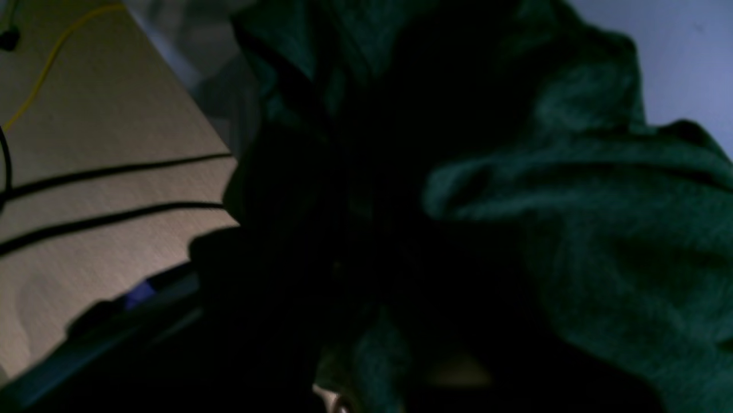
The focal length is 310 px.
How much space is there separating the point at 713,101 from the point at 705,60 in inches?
0.75

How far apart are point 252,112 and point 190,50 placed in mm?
39

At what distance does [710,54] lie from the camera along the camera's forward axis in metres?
0.137

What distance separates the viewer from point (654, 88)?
5.50 inches

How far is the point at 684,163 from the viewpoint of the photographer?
13.3 cm

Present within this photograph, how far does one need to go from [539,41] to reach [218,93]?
0.144m

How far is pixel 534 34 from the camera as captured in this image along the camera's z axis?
12.9 centimetres

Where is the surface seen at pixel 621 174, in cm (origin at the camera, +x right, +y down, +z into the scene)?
(10.9, -1.4, 13.4)

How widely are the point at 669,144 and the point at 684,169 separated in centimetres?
1.4

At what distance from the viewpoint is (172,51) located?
0.146 metres

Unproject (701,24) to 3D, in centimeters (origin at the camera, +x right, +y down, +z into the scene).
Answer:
(14.8, -8.0, 13.5)

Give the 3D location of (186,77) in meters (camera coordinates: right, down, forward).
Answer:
(-0.086, -0.062, 0.149)

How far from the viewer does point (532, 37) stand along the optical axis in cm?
12.8

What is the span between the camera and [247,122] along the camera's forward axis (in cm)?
15.3

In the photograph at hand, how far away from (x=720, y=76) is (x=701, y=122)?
21 mm

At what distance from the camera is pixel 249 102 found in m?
0.150

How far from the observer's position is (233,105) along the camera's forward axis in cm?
15.1
